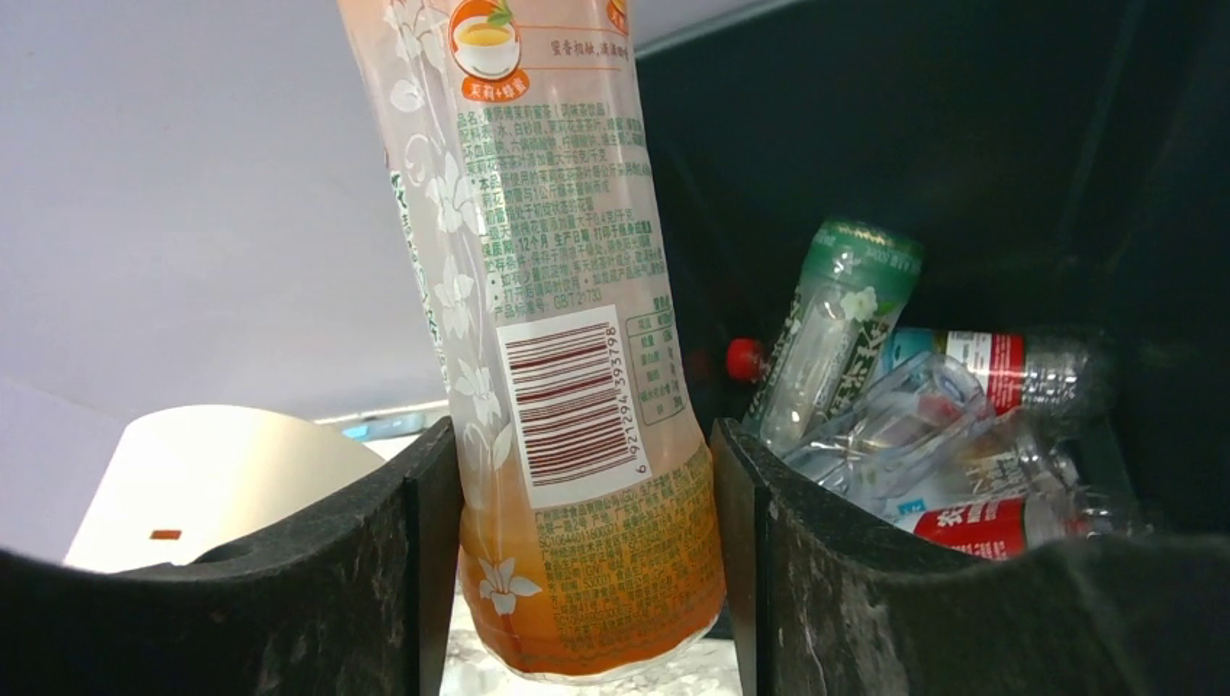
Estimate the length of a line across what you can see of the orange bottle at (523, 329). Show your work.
Real size ≈ 4.6 cm
Edge pixels: (434, 346), (671, 303)
Size in pixels = √((671 − 434)² + (346 − 303)²) = 241 px
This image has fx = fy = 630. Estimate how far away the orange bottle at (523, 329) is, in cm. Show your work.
Distance from the camera = focal length × real size ÷ size in pixels = 630 × 4.6 ÷ 241 = 12.0 cm
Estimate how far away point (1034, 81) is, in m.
0.306
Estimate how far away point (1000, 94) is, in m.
0.314
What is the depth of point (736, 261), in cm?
43.8
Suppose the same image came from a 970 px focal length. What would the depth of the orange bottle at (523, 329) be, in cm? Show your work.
Distance from the camera = focal length × real size ÷ size in pixels = 970 × 4.6 ÷ 241 = 18.5 cm
